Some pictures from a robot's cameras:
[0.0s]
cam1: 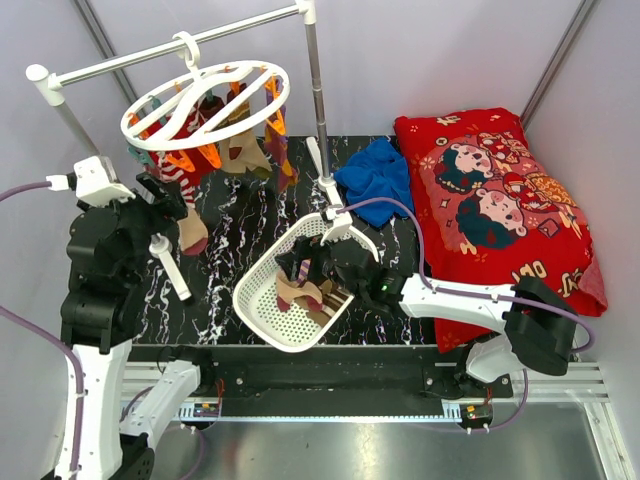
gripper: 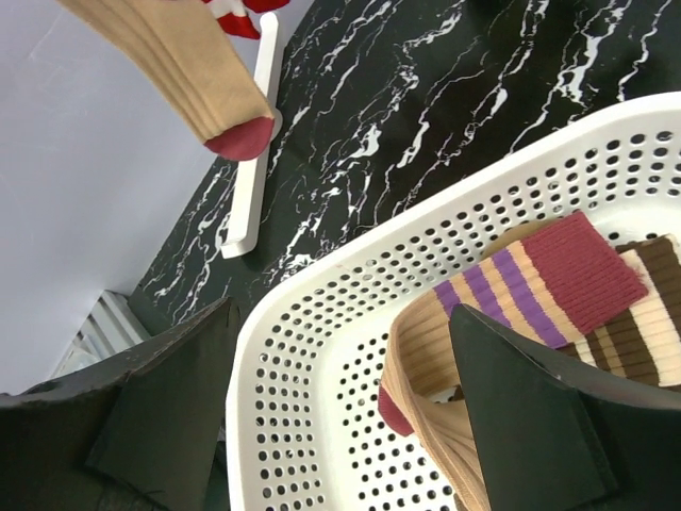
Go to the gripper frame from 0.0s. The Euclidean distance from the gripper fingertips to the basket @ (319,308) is 18.1cm.
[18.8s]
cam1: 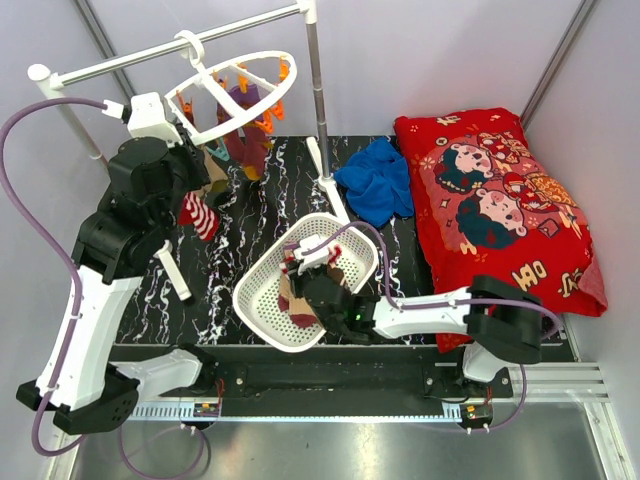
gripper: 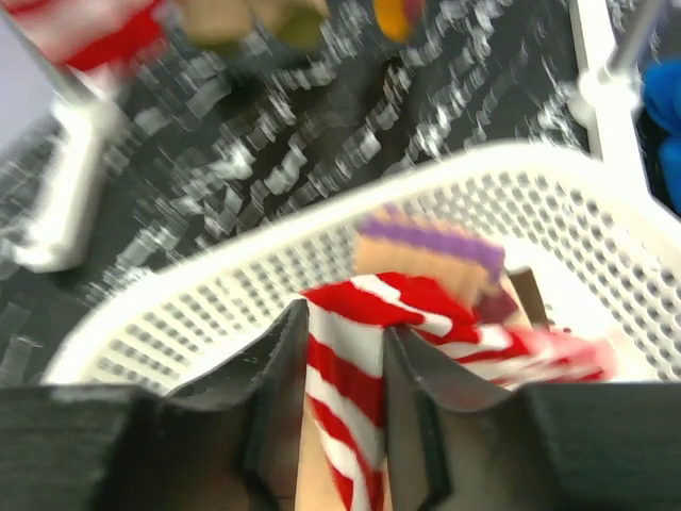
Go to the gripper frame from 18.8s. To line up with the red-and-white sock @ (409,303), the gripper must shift right.
